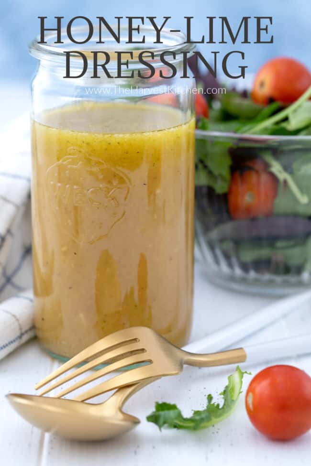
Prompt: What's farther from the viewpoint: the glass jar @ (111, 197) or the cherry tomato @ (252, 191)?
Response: The cherry tomato.

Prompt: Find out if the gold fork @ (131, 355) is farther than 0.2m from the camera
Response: Yes.

